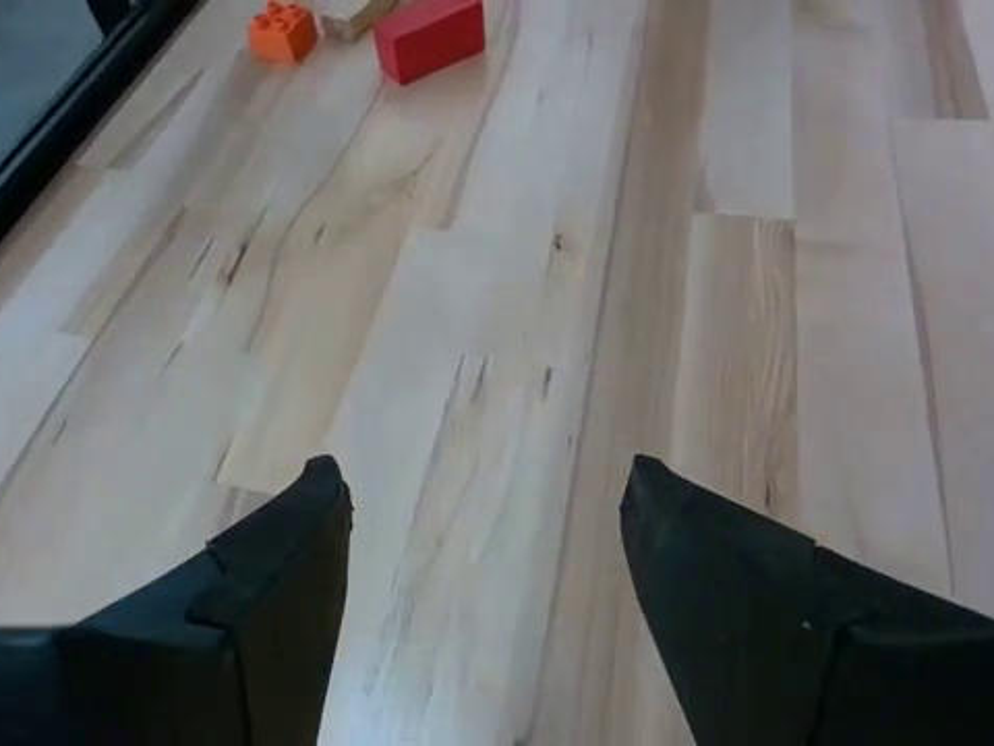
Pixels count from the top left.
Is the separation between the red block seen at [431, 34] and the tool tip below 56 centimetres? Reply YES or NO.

YES

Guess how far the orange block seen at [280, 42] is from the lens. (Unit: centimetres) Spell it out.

forty-two centimetres

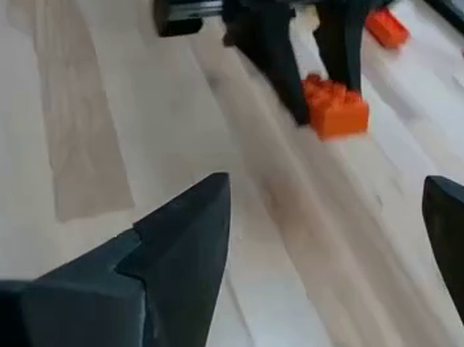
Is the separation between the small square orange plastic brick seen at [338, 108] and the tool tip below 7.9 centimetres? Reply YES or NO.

NO

